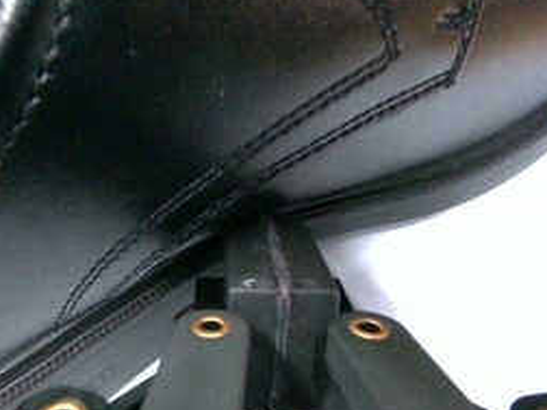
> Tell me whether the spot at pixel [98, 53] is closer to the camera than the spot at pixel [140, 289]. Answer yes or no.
Yes
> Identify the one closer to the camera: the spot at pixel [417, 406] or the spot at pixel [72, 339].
The spot at pixel [417, 406]
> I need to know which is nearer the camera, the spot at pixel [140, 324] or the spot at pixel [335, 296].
The spot at pixel [335, 296]
